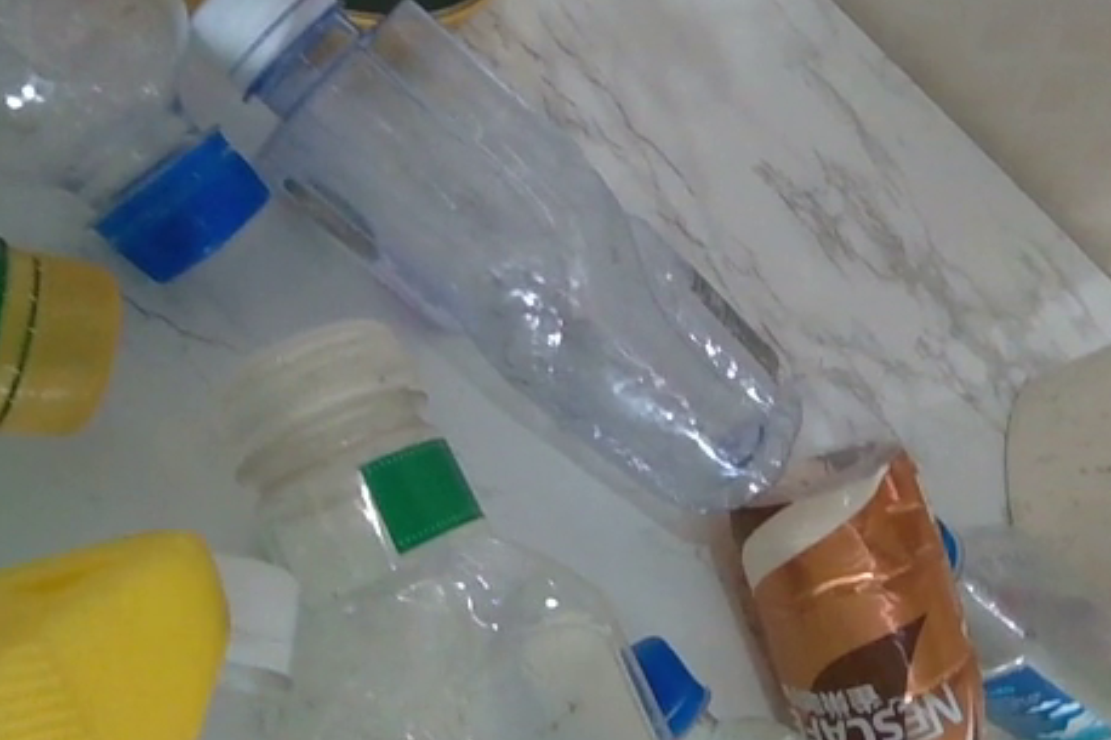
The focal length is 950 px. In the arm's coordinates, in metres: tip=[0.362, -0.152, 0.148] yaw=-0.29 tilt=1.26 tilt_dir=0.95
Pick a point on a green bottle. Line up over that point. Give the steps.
Green bottle: at (15, 326)
Spot straight below the gripper: (260, 713)
Error right in the picture ≈ -0.055 m
Error up in the picture ≈ 0.046 m
Picture right, in the arm's axes = (cos(yaw), sin(yaw)) = (cos(-0.29), sin(-0.29)) = (0.958, -0.286)
Picture up, in the arm's axes = (-sin(yaw), cos(yaw)) = (0.286, 0.958)
Move = error right * picture right + error up * picture up = -0.055 * (0.958, -0.286) + 0.046 * (0.286, 0.958) = (-0.040, 0.060) m
Target = tip + move = (0.362, -0.152) + (-0.040, 0.060) = (0.322, -0.092) m
Length of the move = sqrt((-0.040)^2 + 0.060^2) = 0.072 m
Lined up to begin with (within 0.02 m)? 0.072 >= 0.02, so no
